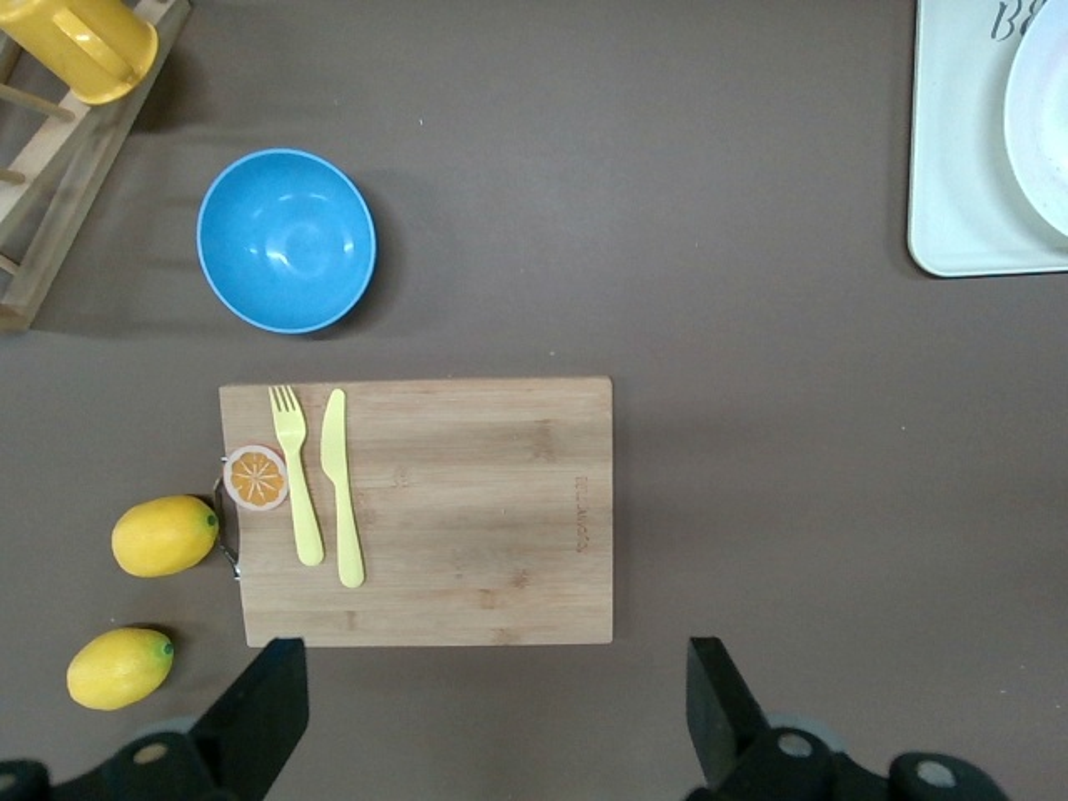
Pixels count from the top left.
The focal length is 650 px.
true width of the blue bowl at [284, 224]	0.13 meters.
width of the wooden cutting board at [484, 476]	0.32 meters.
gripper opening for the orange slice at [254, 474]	0.05 meters.
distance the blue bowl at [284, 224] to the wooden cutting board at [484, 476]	0.26 meters.
